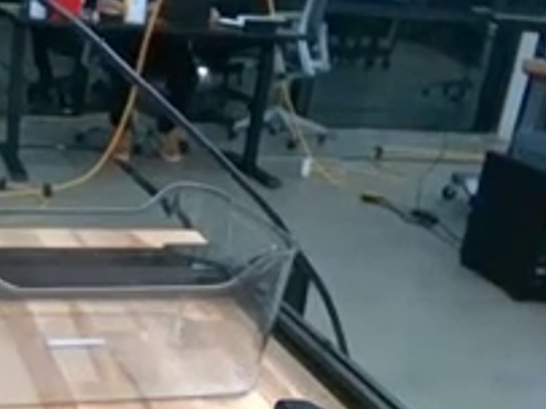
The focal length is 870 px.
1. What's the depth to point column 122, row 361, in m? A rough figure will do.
It's roughly 0.56 m from the lens.
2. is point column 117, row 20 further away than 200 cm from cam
Yes.
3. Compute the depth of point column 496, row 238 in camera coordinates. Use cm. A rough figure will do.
372 cm from the camera.
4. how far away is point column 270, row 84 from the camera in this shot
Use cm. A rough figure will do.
That's 450 cm.
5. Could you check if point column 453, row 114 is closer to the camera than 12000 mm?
Yes.
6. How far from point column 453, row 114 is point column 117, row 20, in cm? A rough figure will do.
Roughly 206 cm in a straight line.
